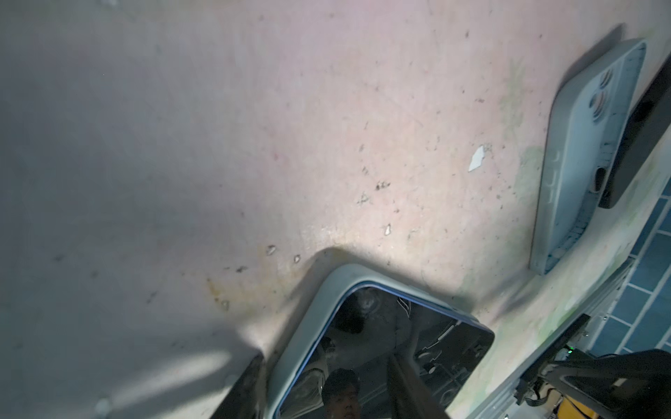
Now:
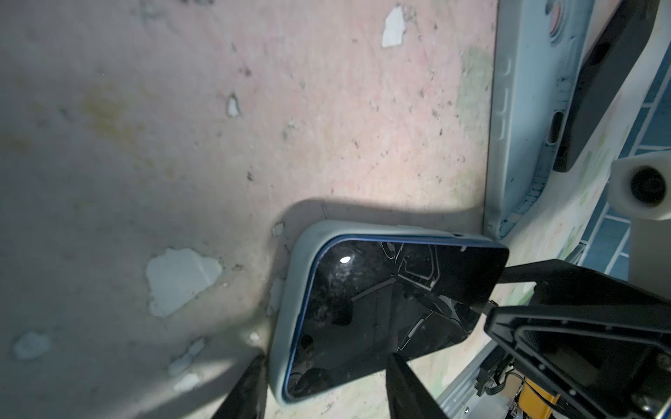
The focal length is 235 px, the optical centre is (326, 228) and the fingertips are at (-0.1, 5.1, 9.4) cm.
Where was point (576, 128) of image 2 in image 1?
[620, 175]
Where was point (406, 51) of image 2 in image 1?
[483, 168]
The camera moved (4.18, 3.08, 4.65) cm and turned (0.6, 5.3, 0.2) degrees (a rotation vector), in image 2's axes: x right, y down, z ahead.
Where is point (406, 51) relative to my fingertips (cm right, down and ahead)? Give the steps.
In image 1: (483, 168)
Lens distortion: small
With the camera's turn undone = (483, 168) rotated by (-0.6, -5.3, -0.2) degrees = (453, 173)
Shift in y = 173 - 51 = 122 px
Pixels from centre = 173 - 228 = -55 px
Depth = (focal length · move down - pixels from centre · move ahead) / shift = (235 · 3.08 - (-55) · 4.65) / 122 = (723.8 - (-255.75)) / 122 = 979.55 / 122 = 8.0 cm
Right of the camera ≈ 2.7 cm
Down from the camera ≈ -5.7 cm
From the fingertips = (right, down, depth) - fingertips = (2.7, -5.7, 8.0) - (-0.1, 5.1, 9.4) = (2.8, -10.8, -1.4) cm
Would closing now pinch that exact spot? no
